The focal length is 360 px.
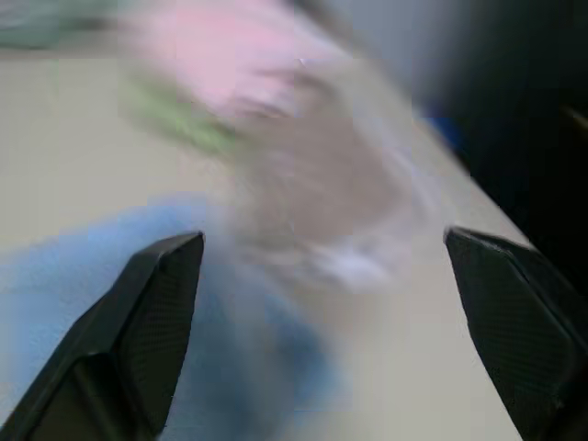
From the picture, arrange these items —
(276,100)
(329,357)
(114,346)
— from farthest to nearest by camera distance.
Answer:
(276,100) → (329,357) → (114,346)

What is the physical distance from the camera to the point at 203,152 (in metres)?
0.314

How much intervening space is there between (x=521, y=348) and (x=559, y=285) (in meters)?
0.014

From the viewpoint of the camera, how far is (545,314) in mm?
63

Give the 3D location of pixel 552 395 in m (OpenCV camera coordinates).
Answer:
(0.045, 0.030, 0.061)

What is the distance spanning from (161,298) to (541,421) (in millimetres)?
73

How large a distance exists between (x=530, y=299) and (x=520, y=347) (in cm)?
1.1

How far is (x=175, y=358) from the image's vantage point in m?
0.080

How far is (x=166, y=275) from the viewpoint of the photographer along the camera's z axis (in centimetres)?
7.5

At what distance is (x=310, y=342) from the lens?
18.9 cm

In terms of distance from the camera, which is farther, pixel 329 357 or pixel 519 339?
pixel 329 357

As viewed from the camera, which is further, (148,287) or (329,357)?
(329,357)

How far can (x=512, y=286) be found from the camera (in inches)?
2.81

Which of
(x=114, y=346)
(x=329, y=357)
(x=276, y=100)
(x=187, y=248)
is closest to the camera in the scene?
(x=114, y=346)

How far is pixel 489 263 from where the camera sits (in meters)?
0.080

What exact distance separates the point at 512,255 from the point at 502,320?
0.014m

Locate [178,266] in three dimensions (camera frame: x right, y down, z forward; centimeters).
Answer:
(-2.5, 1.1, 8.3)

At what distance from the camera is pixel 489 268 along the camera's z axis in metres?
0.080

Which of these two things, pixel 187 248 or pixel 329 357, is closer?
pixel 187 248

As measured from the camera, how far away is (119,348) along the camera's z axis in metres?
0.058

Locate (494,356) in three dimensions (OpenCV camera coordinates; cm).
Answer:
(4.5, 3.0, 7.8)

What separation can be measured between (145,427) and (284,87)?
279mm
